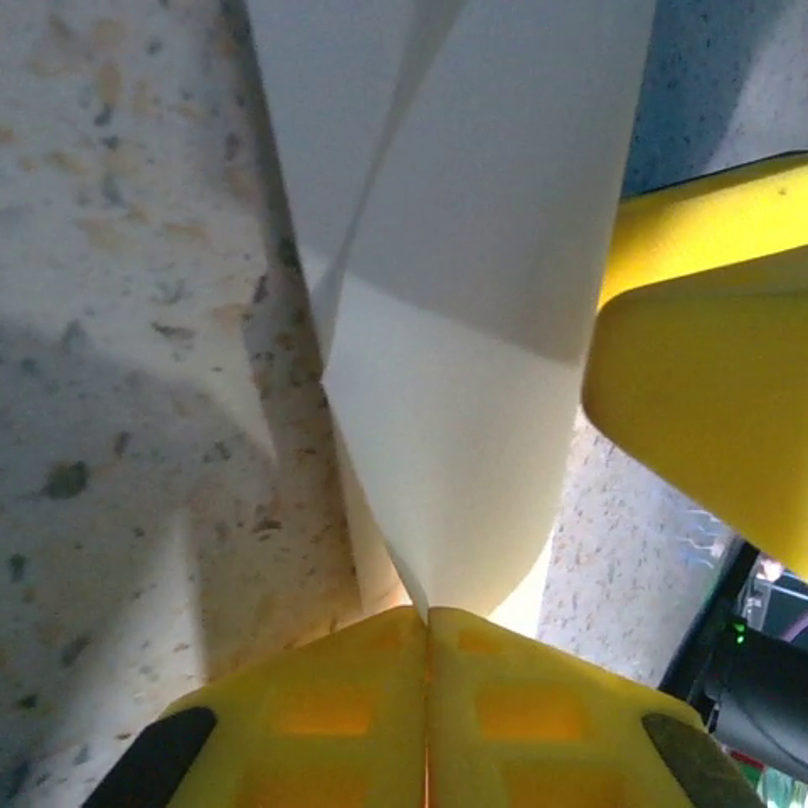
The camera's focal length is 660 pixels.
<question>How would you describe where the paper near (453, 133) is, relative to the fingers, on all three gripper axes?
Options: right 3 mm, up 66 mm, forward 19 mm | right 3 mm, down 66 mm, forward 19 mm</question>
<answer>right 3 mm, up 66 mm, forward 19 mm</answer>
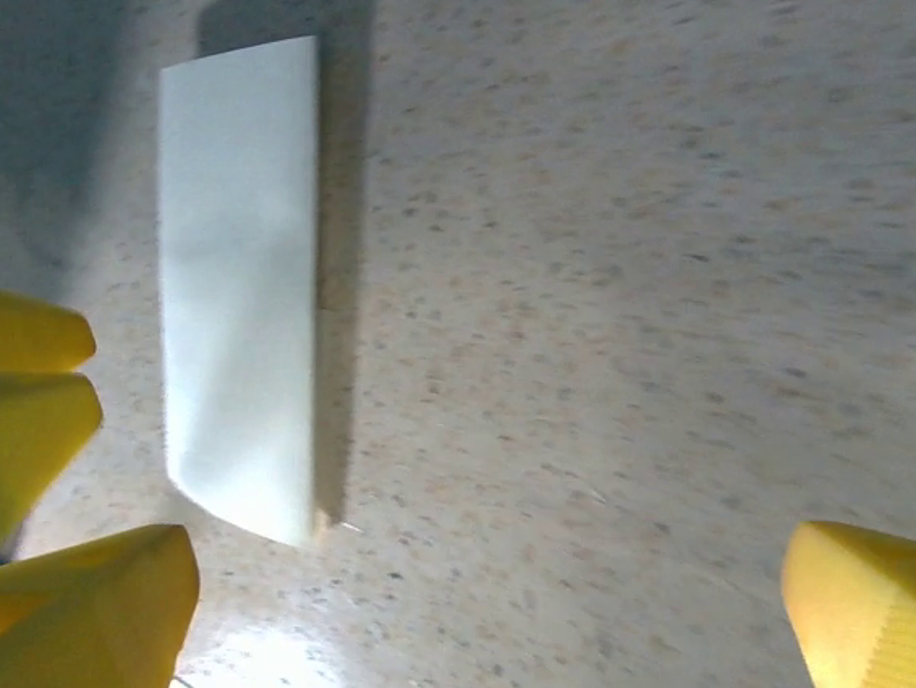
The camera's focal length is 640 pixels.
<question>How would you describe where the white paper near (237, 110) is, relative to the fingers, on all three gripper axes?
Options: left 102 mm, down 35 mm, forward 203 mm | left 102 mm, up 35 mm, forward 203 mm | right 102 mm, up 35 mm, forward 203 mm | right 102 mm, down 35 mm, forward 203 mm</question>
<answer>left 102 mm, up 35 mm, forward 203 mm</answer>
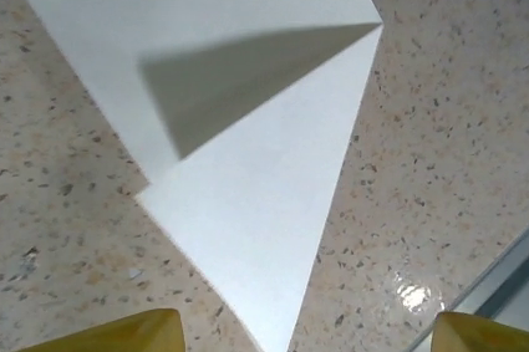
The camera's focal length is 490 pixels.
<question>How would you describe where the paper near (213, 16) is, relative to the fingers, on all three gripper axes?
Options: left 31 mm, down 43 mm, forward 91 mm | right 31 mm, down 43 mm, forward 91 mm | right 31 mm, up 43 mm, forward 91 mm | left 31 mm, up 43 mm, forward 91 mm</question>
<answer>left 31 mm, up 43 mm, forward 91 mm</answer>
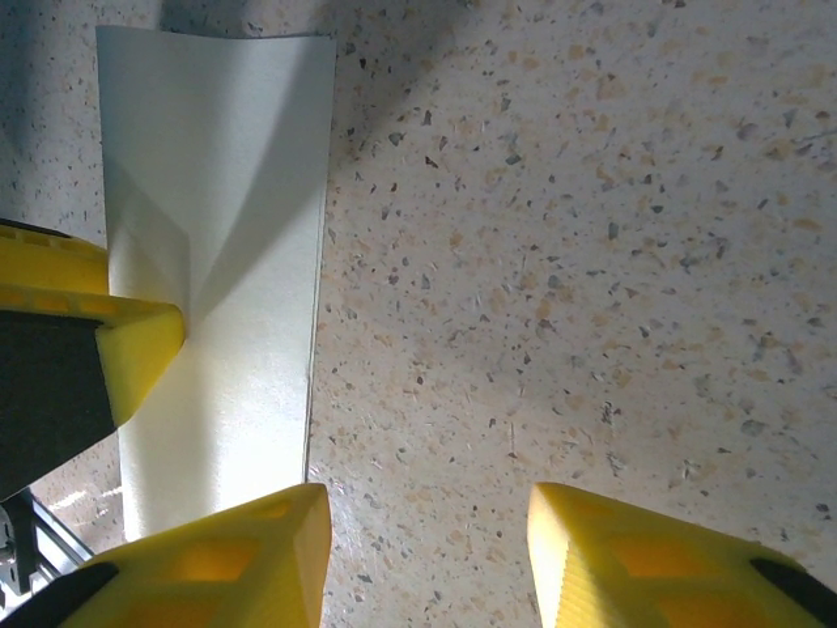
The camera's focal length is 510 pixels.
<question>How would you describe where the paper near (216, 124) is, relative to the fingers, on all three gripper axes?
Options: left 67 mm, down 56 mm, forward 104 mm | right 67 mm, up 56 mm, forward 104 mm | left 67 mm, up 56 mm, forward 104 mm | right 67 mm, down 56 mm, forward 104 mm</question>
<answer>left 67 mm, up 56 mm, forward 104 mm</answer>
